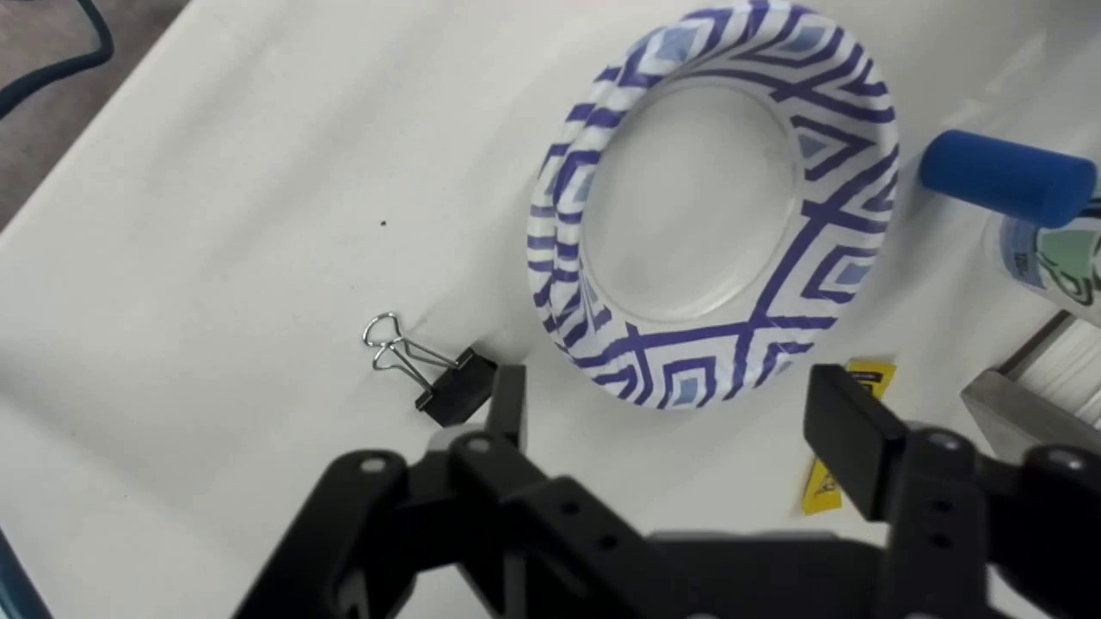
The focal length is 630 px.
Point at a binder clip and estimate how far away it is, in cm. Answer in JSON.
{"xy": [458, 388], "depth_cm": 25.7}
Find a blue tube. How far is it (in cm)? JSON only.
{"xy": [1003, 176], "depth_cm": 26.4}
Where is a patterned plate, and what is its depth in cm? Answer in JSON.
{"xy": [697, 201], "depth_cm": 26.6}
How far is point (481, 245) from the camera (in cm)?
24.3
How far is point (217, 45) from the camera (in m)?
0.19
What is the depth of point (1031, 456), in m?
0.12
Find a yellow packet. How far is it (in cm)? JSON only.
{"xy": [823, 493], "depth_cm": 39.9}
